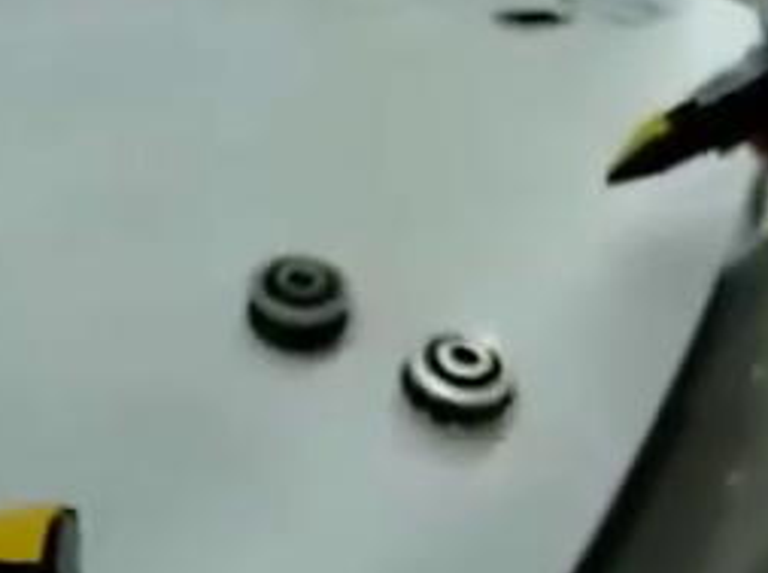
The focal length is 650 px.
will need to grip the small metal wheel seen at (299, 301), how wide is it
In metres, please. 0.042 metres
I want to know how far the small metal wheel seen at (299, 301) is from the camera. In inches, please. 9.8 inches
